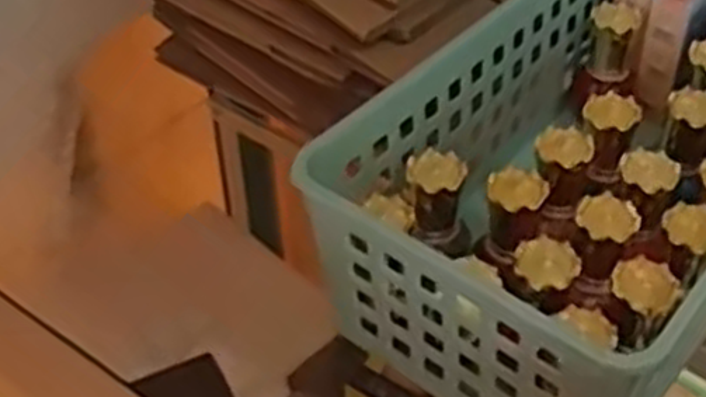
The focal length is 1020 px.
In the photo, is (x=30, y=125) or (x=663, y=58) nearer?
(x=663, y=58)

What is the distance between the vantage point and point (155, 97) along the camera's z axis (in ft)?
2.684

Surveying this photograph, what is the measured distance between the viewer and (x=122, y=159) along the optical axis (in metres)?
0.820

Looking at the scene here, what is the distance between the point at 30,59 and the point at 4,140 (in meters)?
0.047

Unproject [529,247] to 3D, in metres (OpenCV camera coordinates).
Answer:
(0.060, 0.017, 0.344)

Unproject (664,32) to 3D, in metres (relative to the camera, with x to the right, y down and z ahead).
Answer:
(0.140, -0.075, 0.446)

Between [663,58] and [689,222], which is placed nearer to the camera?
[689,222]

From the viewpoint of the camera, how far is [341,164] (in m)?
0.360

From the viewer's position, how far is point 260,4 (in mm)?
441

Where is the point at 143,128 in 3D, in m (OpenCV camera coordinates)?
(-0.165, -0.056, 0.822)

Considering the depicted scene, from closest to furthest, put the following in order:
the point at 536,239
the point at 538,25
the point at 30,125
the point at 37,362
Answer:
the point at 536,239, the point at 538,25, the point at 30,125, the point at 37,362

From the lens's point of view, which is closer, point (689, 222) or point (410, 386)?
point (689, 222)

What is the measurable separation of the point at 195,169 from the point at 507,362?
1.857 ft

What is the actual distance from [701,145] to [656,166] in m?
0.030

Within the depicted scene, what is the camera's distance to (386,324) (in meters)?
0.366

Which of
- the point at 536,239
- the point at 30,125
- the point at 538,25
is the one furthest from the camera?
the point at 30,125

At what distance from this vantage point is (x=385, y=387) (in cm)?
54.6

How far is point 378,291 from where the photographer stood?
14.00 inches

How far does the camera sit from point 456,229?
1.285ft

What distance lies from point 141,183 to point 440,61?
497mm

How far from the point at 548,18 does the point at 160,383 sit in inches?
9.92

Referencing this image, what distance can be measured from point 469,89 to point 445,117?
0.64 inches

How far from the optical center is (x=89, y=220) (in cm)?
82.0
